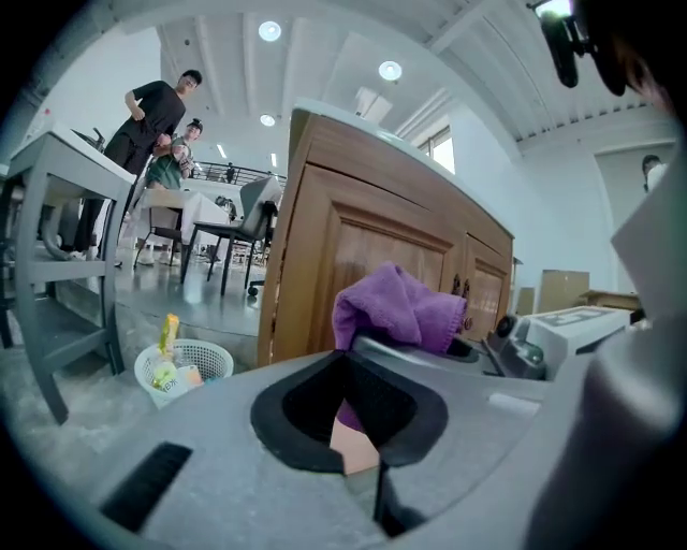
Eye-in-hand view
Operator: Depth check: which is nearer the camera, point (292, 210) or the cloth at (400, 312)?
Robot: The nearer one is the cloth at (400, 312).
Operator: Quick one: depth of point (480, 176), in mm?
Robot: 2044 millimetres from the camera.
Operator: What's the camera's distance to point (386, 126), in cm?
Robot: 379.8 centimetres or so.
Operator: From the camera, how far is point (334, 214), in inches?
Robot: 6.5 inches.
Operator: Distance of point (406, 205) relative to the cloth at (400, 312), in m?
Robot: Estimated: 0.152 metres.
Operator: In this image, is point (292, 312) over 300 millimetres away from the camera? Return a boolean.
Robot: False
